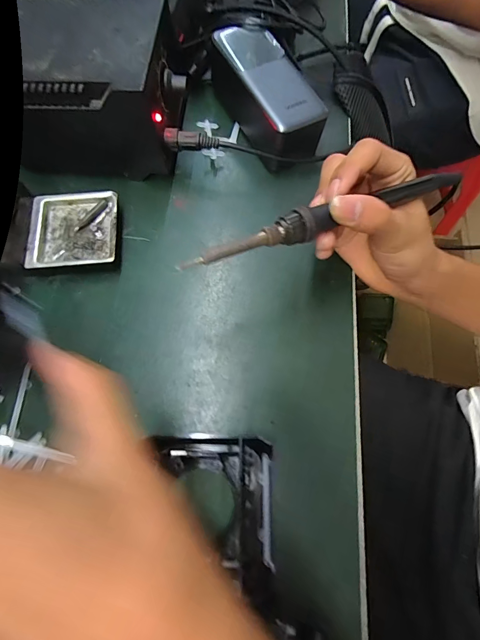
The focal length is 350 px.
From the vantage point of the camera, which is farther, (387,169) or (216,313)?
(216,313)

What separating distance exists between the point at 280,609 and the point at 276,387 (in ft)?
0.442

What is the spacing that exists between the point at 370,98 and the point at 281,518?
402mm

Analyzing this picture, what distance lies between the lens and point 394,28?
574mm

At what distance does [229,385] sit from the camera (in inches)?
10.54

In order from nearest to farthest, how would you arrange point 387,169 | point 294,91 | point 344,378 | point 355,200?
point 355,200 → point 387,169 → point 344,378 → point 294,91

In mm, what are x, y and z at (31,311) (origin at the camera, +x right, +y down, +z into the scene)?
(-122, -5, 203)

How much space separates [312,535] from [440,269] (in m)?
0.218

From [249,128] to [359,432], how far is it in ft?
0.983

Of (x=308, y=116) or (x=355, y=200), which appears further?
(x=308, y=116)

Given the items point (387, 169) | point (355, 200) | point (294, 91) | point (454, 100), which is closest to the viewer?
point (355, 200)

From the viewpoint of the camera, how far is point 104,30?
0.262 m

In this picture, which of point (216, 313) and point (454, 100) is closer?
point (216, 313)

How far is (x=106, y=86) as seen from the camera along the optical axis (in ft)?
0.823

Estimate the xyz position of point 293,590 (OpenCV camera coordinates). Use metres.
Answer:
(0.033, 0.165, 0.212)

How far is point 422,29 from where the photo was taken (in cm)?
53.8

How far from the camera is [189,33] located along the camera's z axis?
344 millimetres

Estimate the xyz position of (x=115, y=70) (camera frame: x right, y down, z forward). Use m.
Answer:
(-0.090, -0.179, 0.249)

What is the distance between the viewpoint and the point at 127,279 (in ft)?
0.973

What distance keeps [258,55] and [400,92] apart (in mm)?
361

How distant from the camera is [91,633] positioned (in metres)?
0.092

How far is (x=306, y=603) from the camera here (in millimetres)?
209

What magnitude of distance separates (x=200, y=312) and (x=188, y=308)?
0.010 m
